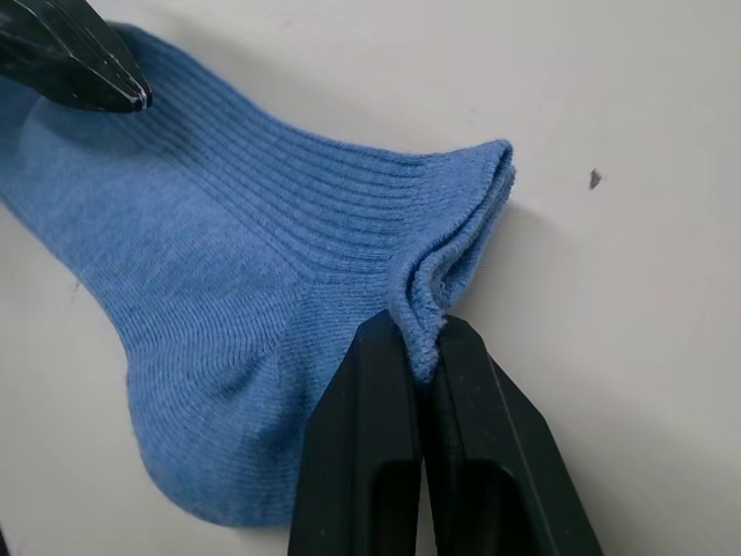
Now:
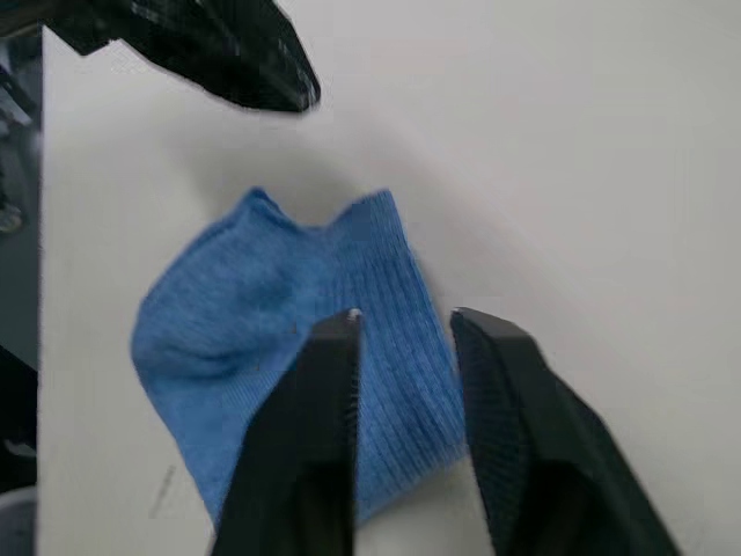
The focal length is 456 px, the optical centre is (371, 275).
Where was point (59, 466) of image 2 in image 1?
out of view
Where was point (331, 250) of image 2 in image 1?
moved
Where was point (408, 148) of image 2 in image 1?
out of view
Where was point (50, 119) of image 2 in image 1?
out of view
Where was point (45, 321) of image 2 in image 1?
out of view
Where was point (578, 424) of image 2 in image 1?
on the gripper
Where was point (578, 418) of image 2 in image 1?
on the gripper
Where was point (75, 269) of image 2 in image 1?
out of view
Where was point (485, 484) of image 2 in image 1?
on the gripper
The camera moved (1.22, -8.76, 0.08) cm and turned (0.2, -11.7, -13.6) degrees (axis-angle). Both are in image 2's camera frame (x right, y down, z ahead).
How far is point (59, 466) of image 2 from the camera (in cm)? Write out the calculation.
Same point in image 1: out of view, so can't triangulate
Estimated depth ~ 15.5 cm
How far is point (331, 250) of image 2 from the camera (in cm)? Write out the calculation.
Same point in image 1: it moved, so can't triangulate
Estimated depth ~ 16.4 cm
